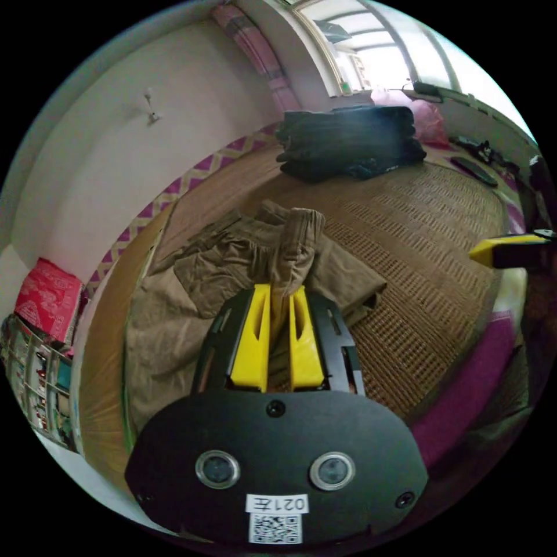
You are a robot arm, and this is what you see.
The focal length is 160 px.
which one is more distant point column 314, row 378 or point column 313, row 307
Point column 313, row 307.
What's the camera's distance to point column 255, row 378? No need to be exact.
Around 6 centimeters.
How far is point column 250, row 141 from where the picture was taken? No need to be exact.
Around 127 centimeters.
